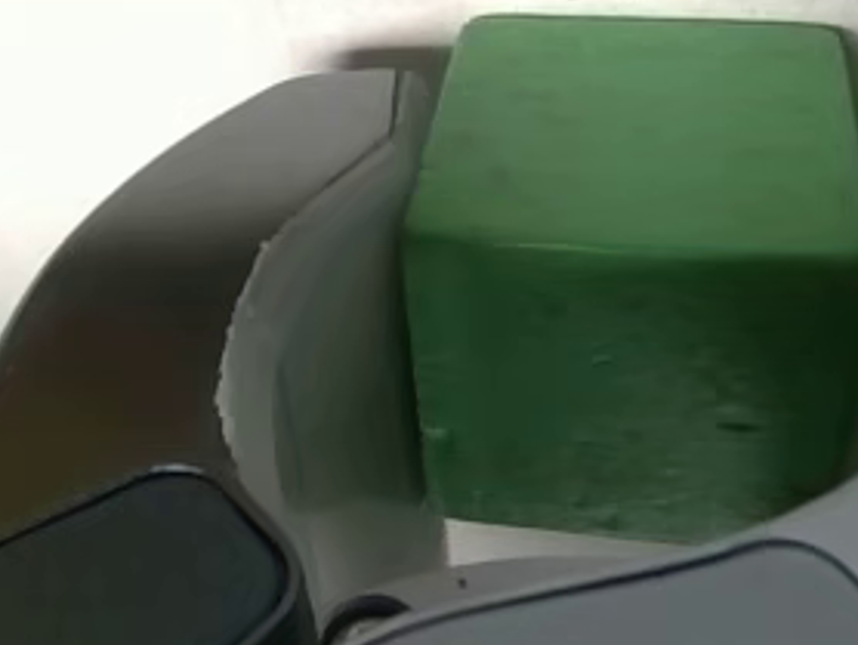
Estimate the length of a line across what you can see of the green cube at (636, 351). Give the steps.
Actual size: about 5.3 cm
Edges: (631, 535), (646, 22)
Size in pixels = sqrt((646 - 631)^2 + (535 - 22)^2) = 513 px
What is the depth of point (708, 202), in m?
0.106
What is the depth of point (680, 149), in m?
0.112
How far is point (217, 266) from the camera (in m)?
0.090
